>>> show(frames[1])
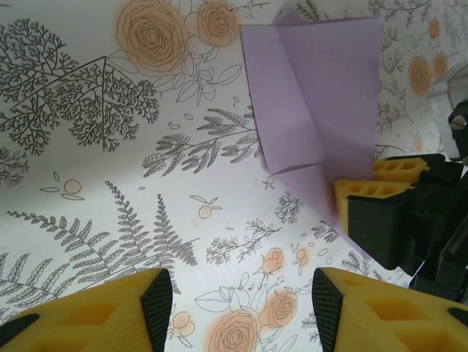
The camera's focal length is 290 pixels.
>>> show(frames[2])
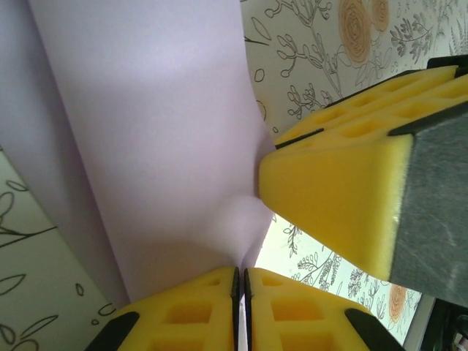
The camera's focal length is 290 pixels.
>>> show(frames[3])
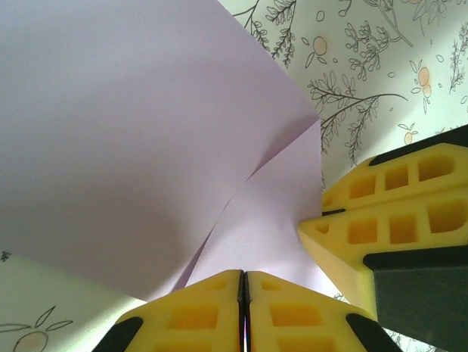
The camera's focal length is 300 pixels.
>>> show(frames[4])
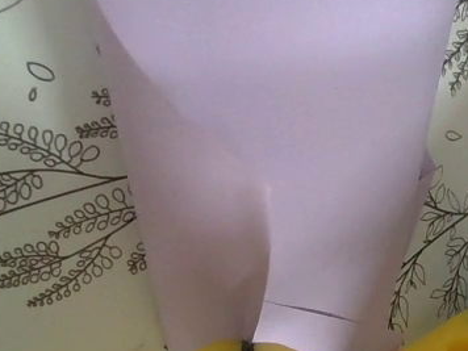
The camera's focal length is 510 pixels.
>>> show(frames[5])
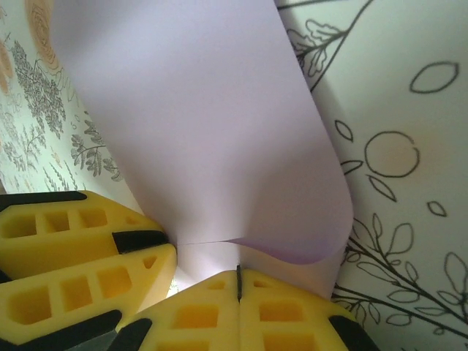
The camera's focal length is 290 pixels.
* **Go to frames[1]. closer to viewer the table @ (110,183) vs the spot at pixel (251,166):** the table @ (110,183)
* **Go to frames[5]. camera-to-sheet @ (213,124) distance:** 7.9 cm
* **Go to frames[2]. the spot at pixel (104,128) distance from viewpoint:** 6.2 cm
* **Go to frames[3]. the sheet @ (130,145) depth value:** 9.9 cm
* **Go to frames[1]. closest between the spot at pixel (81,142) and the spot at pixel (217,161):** the spot at pixel (81,142)
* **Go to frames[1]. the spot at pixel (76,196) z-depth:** 14.2 cm
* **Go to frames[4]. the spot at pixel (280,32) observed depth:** 10.2 cm
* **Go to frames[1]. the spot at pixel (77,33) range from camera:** 13.9 cm
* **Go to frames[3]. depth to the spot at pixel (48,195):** 8.9 cm
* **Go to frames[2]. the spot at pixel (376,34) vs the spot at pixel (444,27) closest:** the spot at pixel (376,34)
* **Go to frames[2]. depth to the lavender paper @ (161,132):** 6.8 cm
